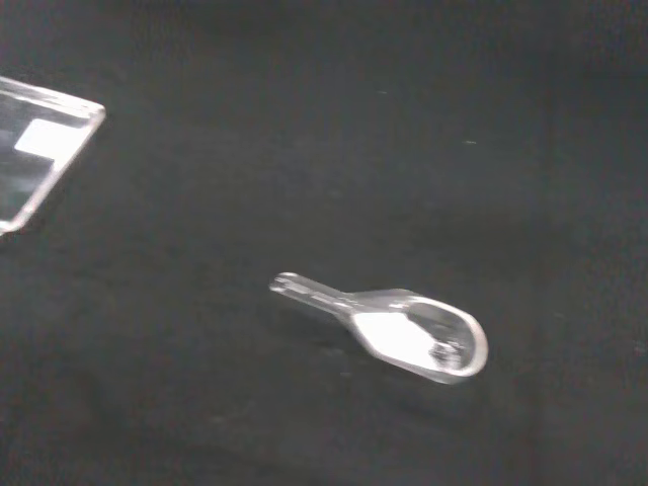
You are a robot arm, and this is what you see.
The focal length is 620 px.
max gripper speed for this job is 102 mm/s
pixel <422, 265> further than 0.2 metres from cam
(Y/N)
Y.
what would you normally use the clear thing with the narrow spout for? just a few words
pouring or transferring small amounts of material
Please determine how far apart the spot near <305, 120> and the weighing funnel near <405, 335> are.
0.157 metres.
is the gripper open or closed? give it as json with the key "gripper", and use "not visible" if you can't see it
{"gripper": "not visible"}
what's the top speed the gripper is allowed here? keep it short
102 mm/s
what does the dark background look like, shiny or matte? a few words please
mostly matte
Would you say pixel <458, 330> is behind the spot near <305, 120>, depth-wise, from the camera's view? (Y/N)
N.
